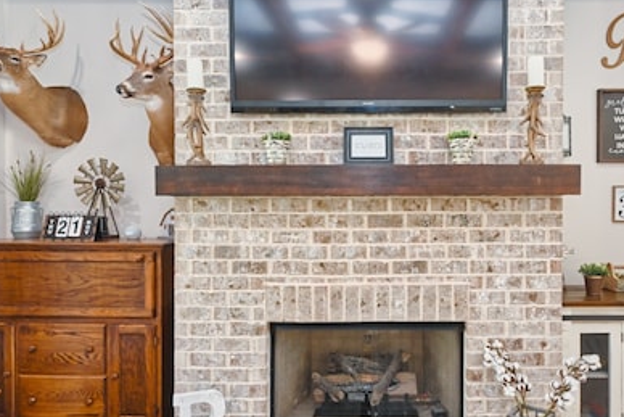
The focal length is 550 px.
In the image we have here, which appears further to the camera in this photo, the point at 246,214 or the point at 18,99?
the point at 18,99

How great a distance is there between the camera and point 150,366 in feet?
9.93

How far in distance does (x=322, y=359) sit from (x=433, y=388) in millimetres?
603

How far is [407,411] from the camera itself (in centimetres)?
280

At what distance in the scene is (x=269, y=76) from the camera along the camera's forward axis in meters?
2.70

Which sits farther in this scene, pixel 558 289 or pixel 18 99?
pixel 18 99

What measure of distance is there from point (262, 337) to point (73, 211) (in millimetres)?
1695

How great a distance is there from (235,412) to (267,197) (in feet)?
3.51

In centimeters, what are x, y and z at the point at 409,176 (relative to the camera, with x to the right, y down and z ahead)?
(45, -15, 245)

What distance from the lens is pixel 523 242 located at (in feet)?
8.50

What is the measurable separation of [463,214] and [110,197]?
2.18 metres

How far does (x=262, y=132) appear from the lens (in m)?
2.75

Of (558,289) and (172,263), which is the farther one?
(172,263)

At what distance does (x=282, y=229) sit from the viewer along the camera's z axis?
273 centimetres

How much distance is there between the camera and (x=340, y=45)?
2656 millimetres

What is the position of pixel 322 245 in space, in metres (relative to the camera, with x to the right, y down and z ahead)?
(0.06, 0.18, 2.71)

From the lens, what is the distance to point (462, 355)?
2667 millimetres

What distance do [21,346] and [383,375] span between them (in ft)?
6.37

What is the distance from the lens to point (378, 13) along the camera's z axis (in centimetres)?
263

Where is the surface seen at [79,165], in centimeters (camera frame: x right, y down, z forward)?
(-147, -28, 369)

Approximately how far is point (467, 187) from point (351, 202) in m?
0.58
